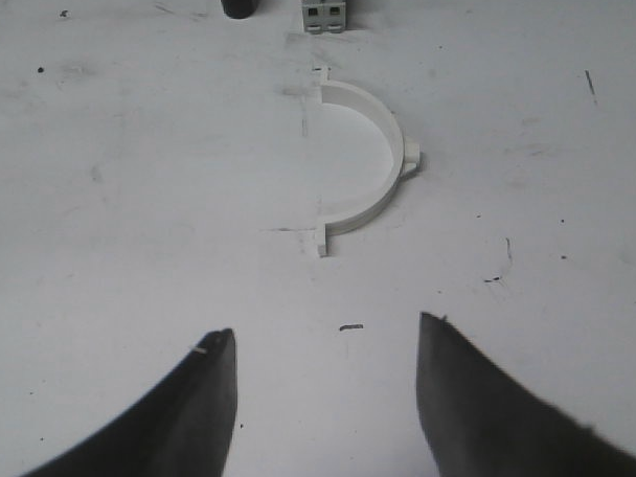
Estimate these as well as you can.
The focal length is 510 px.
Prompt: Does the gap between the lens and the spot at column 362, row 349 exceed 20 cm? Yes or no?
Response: yes

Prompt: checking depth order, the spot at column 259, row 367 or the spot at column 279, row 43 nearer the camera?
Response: spot at column 259, row 367

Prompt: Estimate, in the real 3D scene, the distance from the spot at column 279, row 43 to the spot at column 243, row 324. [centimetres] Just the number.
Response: 24.0

